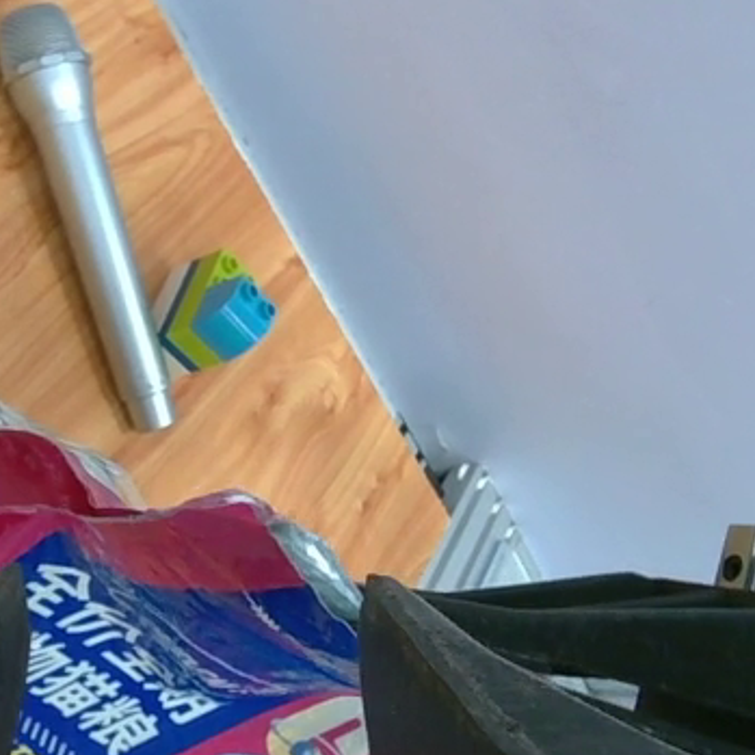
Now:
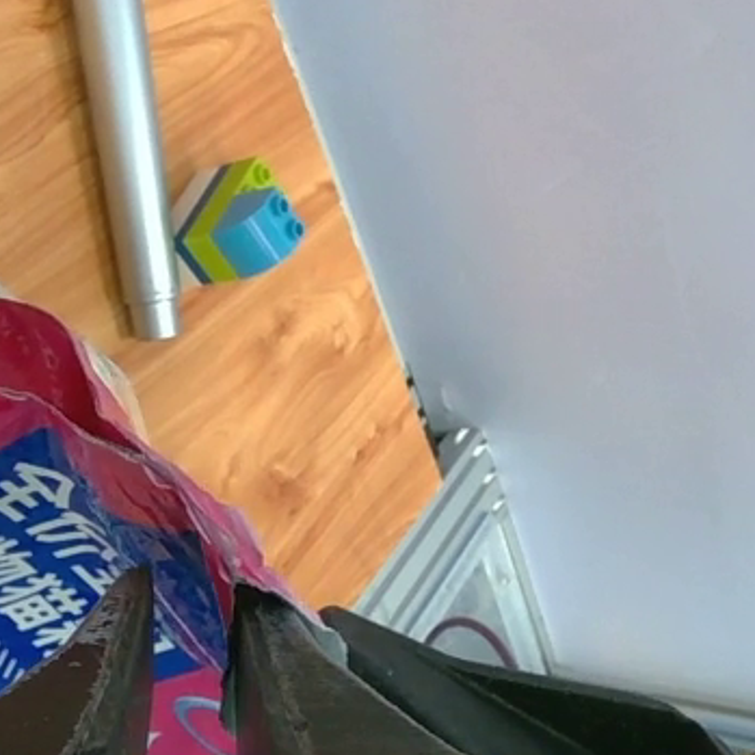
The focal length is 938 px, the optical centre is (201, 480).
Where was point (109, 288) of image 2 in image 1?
[105, 389]
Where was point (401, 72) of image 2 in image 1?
[345, 148]
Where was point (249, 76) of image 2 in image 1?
[206, 176]
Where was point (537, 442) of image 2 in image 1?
[535, 467]
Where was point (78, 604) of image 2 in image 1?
[111, 687]
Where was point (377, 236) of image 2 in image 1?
[350, 298]
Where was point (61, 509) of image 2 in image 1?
[84, 601]
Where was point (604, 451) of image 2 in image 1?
[600, 465]
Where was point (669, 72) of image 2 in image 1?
[589, 113]
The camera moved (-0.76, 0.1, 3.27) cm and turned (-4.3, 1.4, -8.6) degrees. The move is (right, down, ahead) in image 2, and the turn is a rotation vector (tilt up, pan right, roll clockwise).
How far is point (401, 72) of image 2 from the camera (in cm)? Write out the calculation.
Match in image 1: (345, 148)
Lens distortion: small
With the camera's turn undone = (345, 148) rotated by (4.3, -1.4, 8.6) degrees = (380, 93)
Parallax in x = 380 - 401 = -21 px
Pixels from centre = 380 - 201 = 179 px
Depth = (focal length * move right - pixels from centre * move ahead) / parallax = (938 * (-0.76) - 179 * 3.27) / (-21) = (-712.88 - 585.33) / (-21) = -1298.21 / (-21) = 61.8 cm
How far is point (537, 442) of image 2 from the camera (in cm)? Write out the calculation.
Match in image 1: (535, 467)
Lens distortion: small
With the camera's turn undone = (535, 467) rotated by (4.3, -1.4, 8.6) degrees = (514, 445)
Parallax in x = 514 - 537 = -23 px
Pixels from centre = 514 - 201 = 313 px
Depth = (focal length * move right - pixels from centre * move ahead) / parallax = (938 * (-0.76) - 313 * 3.27) / (-23) = (-712.88 - 1023.51) / (-23) = -1736.39 / (-23) = 75.5 cm
